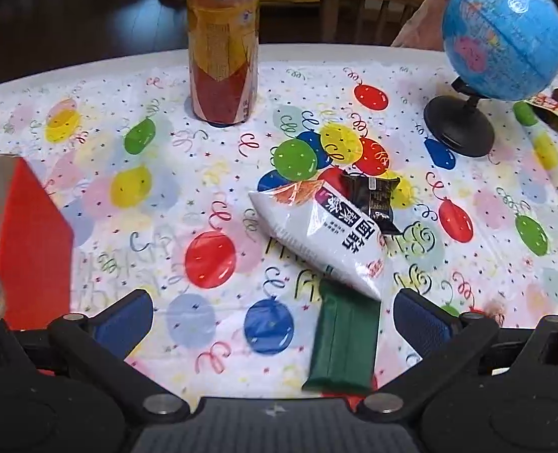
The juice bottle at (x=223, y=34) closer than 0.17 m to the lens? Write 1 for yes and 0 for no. 0
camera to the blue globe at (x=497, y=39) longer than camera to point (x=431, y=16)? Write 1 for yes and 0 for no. 0
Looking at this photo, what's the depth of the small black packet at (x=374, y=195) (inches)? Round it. 12 in, roughly.
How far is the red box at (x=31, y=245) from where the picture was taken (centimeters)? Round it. 22 cm or so.
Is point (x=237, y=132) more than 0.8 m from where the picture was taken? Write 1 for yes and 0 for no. 0
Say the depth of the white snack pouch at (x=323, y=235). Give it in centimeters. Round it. 28 cm, roughly.
